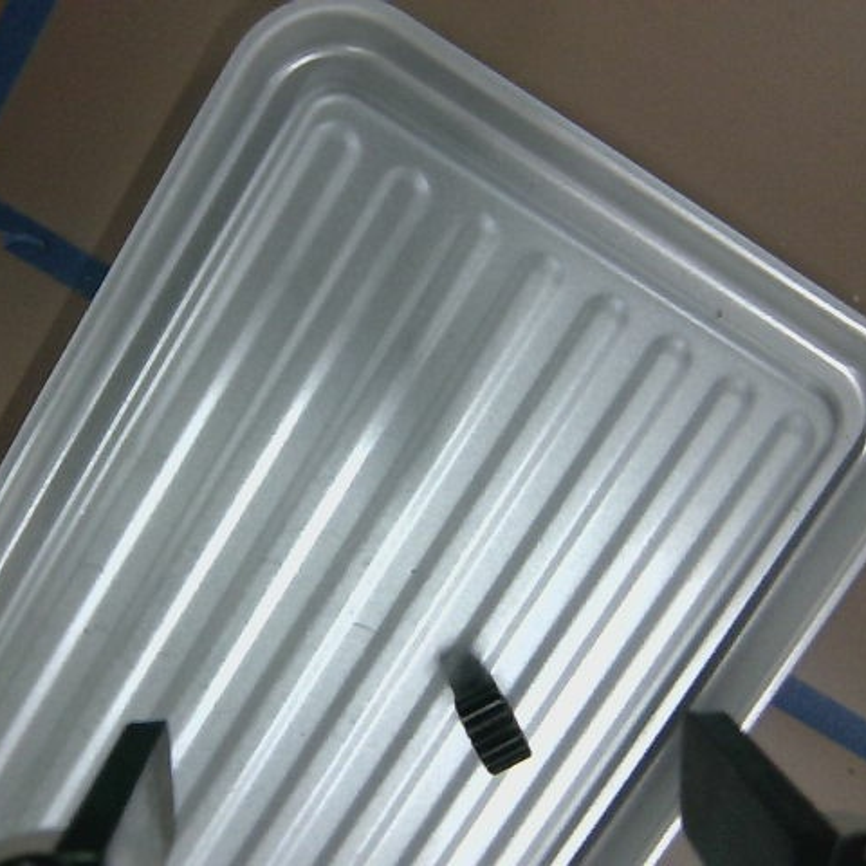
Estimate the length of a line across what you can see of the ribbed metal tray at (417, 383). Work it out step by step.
True size: about 19.1 cm
Opposite edges: (43, 394), (669, 749)
Size in the image = sqrt((669 - 43)^2 + (749 - 394)^2) = 720 px
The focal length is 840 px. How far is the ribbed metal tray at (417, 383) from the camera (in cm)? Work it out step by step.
Distance from the camera = focal length * true size / size in the image = 840 * 19.1 / 720 = 22.3 cm
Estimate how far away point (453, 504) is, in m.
0.218
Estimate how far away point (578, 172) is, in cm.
20.6
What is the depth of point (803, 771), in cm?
23.5
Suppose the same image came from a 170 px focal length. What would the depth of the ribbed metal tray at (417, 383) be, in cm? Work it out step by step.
Distance from the camera = focal length * true size / size in the image = 170 * 19.1 / 720 = 4.5 cm
